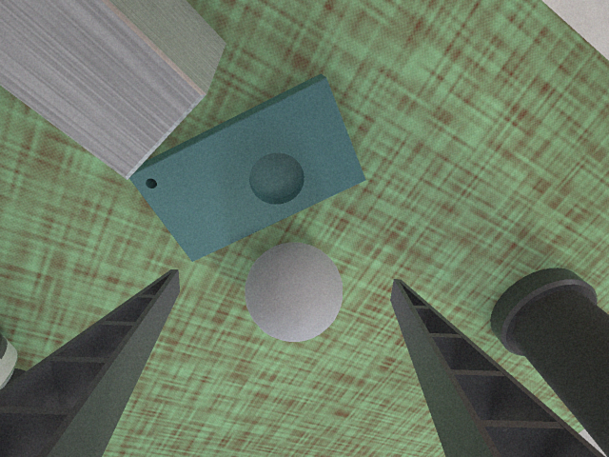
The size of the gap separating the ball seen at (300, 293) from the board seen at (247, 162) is 1.4 cm.
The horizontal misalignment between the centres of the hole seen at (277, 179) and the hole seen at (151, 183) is 7.5 cm.
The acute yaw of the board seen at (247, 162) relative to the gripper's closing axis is 27 degrees.
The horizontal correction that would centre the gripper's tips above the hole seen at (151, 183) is 7.1 cm.
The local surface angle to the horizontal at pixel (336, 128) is 0 degrees.
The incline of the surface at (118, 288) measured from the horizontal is 0 degrees.
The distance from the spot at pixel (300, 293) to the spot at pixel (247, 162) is 8.5 cm.
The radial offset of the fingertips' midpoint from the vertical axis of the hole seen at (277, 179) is 0.8 cm.
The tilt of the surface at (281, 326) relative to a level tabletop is 22 degrees.
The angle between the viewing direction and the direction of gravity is 30 degrees.
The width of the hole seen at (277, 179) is 3.4 cm.
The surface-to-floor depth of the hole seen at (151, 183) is 1.1 cm.
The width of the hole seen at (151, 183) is 0.7 cm.
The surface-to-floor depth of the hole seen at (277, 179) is 0.9 cm.
